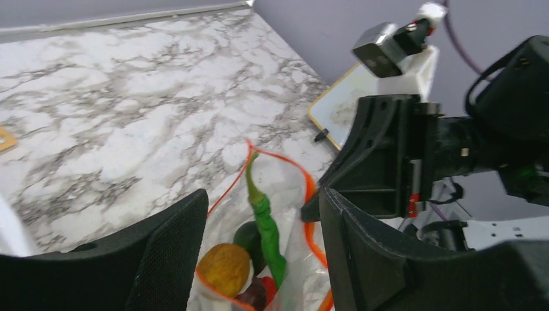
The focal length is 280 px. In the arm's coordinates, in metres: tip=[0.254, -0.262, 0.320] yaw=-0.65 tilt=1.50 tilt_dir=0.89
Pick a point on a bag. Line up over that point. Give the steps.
Bag: pixel (283, 181)
Going straight down, the gripper lands at: (181, 294)
Gap right in the image ≈ 0.154 m
Gap up in the image ≈ 0.212 m
Image right, in the arm's axes = (cos(yaw), sin(yaw)) = (cos(-0.65), sin(-0.65)) = (0.796, -0.605)
Image up, in the arm's axes = (-sin(yaw), cos(yaw)) = (0.605, 0.796)
Move = gap right · image right + gap up · image up = 0.154 · (0.796, -0.605) + 0.212 · (0.605, 0.796) = (0.251, 0.076) m
Target = tip + move = (0.254, -0.262) + (0.251, 0.076) = (0.505, -0.186) m
Distance to move = √(0.251² + 0.076²) = 0.262 m
Already lined up (within 0.02 m)? 0.262 ≥ 0.02, so no
